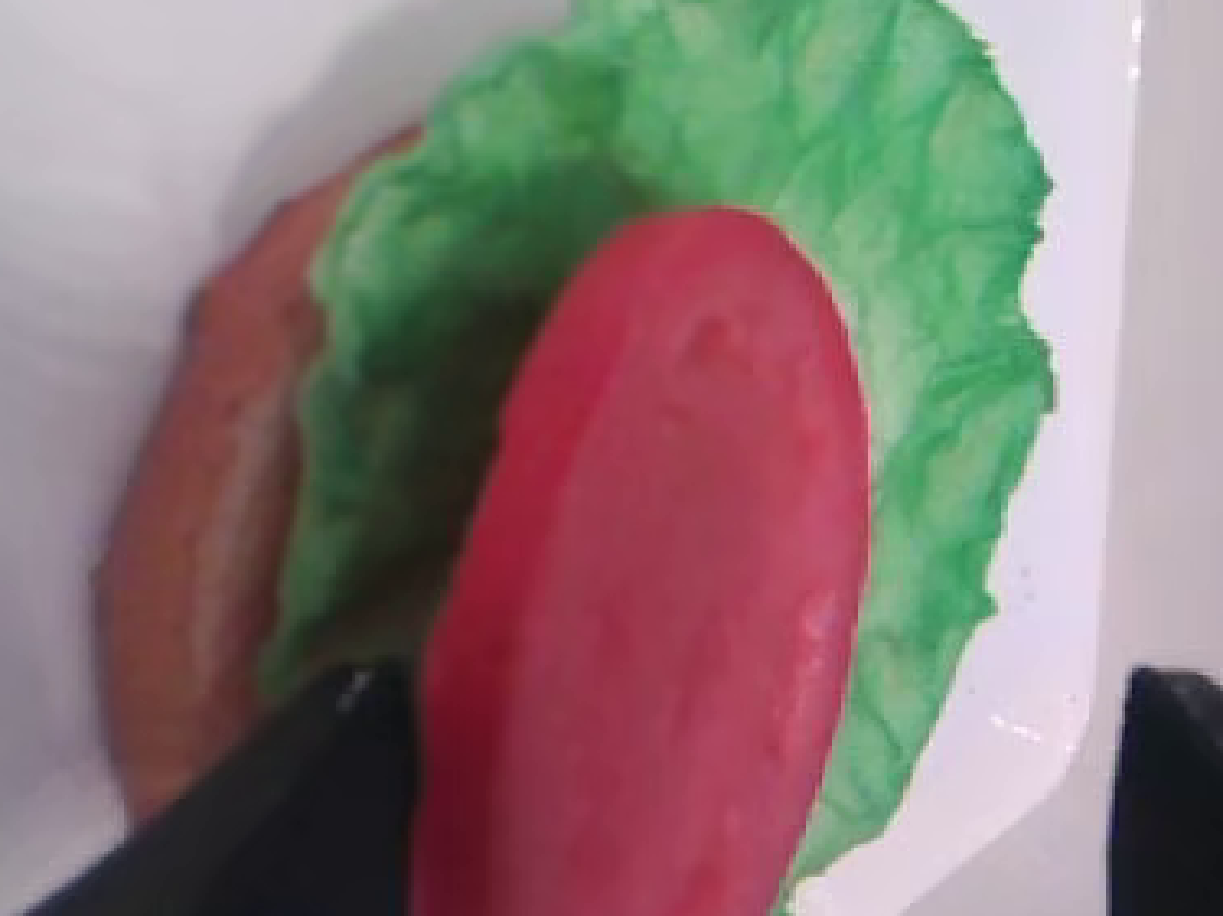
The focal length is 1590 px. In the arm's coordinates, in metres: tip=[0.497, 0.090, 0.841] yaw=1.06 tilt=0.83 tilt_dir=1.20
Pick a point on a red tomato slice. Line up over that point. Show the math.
Red tomato slice: pixel (657, 627)
Going straight down, the gripper lands at: (635, 672)
Gap right in the image ~ 0.004 m
Gap up in the image ~ 0.002 m
Image right, in the arm's axes = (cos(yaw), sin(yaw)) = (cos(1.06), sin(1.06)) = (0.489, 0.872)
Image up, in the arm's axes = (-sin(yaw), cos(yaw)) = (-0.872, 0.489)
Move = gap right * image right + gap up * image up = 0.004 * (0.489, 0.872) + 0.002 * (-0.872, 0.489) = (0.000, 0.004) m
Target = tip + move = (0.497, 0.090) + (0.000, 0.004) = (0.497, 0.094) m
Length of the move = sqrt(0.000**2 + 0.004**2) = 0.004 m
Lined up already (within 0.02 m)? 0.004 < 0.02, so yes
